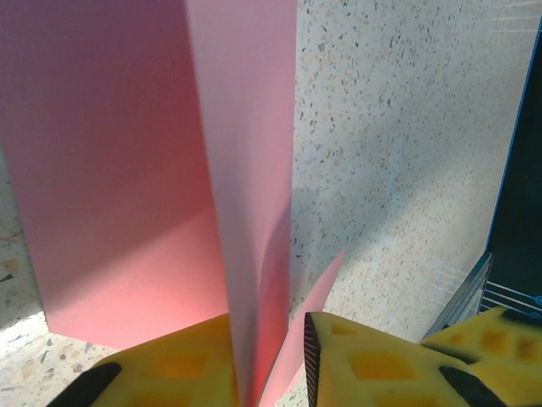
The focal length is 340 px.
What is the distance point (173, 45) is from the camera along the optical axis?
0.317 ft

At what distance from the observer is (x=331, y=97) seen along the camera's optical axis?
6.25 inches

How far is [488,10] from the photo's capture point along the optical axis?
0.926ft

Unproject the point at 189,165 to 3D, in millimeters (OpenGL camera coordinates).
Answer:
(-26, 12, -111)

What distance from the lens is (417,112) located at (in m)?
0.231

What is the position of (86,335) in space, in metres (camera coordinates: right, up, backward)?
(-0.055, -0.040, -0.103)

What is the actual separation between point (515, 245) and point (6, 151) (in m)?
0.717

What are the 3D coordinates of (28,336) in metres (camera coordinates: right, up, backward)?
(-0.065, -0.036, -0.092)

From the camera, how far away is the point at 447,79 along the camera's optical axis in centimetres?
25.4

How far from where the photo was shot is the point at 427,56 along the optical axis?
22.1cm

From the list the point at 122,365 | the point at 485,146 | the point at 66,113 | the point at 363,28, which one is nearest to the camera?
the point at 122,365

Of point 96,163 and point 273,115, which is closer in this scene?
point 96,163

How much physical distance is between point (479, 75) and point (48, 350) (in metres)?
0.367

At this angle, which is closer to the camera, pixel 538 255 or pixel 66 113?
pixel 66 113

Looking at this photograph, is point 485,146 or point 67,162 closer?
point 67,162

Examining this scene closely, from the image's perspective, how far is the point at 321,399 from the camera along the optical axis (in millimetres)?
63

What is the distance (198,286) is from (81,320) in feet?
0.130

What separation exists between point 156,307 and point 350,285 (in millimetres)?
142

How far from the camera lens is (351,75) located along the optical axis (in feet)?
0.545

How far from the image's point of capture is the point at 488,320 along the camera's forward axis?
15.2 cm

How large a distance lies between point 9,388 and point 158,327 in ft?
0.139

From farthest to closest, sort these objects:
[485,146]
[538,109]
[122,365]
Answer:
[538,109]
[485,146]
[122,365]

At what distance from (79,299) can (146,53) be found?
72 mm
